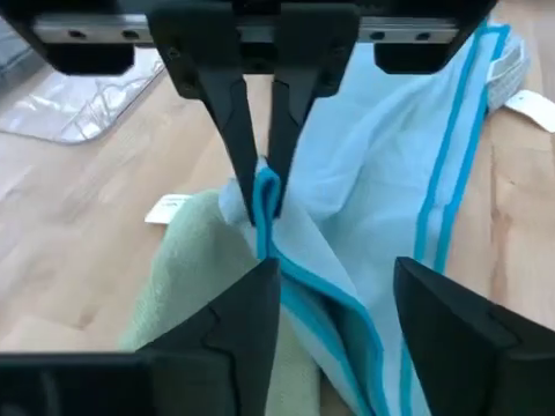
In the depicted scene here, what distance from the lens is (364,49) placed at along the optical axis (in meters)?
0.360

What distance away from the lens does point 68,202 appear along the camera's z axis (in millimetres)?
305

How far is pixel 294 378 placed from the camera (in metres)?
0.192

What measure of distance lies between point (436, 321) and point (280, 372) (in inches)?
5.37

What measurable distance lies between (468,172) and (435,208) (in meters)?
0.048

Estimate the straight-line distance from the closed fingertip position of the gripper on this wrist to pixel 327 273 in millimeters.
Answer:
41

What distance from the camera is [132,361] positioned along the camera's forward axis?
0.036 meters

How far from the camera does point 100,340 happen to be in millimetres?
230

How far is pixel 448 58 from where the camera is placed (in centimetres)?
17.4

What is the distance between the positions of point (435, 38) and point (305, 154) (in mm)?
160

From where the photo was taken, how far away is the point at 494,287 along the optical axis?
22.0cm

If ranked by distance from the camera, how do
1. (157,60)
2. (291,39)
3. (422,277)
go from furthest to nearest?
(157,60), (291,39), (422,277)

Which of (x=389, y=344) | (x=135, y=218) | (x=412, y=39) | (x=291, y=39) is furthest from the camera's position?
(x=135, y=218)

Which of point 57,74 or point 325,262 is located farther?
point 57,74

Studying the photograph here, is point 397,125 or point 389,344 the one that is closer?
point 389,344

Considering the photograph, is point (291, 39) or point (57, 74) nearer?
point (291, 39)

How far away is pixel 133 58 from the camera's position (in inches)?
7.14

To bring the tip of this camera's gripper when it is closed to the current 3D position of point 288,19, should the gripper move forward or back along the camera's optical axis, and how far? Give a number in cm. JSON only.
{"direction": "forward", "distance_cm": 2.1}

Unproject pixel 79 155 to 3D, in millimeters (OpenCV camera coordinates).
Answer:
(-173, -46, 340)

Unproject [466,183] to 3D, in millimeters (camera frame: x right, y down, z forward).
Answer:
(143, -19, 273)

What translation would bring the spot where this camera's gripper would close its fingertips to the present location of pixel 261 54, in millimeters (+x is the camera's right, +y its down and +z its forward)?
(-24, -80, 39)

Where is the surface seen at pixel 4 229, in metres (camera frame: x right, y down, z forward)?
(-0.204, 0.016, 0.294)

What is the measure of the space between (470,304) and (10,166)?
15.06 inches

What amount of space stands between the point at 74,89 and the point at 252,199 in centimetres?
36.3

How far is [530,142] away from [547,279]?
0.423 ft

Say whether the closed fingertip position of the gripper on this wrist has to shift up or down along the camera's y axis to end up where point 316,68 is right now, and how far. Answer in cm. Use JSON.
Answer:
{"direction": "up", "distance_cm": 7.1}

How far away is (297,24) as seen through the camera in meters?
0.130
